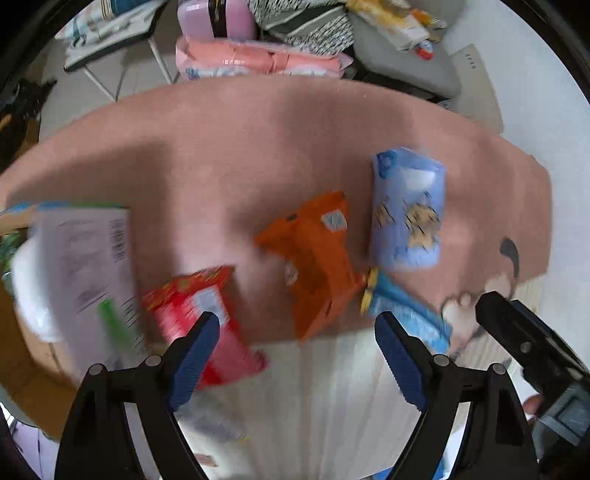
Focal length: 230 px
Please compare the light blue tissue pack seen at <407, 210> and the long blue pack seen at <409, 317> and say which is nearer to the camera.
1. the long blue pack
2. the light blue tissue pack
2
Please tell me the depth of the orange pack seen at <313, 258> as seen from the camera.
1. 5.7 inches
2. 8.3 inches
1
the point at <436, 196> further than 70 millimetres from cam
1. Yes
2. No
1
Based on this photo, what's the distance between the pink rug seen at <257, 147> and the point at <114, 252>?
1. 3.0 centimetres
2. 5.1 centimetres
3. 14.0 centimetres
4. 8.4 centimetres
3
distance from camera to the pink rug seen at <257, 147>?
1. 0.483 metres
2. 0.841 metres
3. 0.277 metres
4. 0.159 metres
4
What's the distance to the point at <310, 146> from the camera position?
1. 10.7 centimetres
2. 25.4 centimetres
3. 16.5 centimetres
3
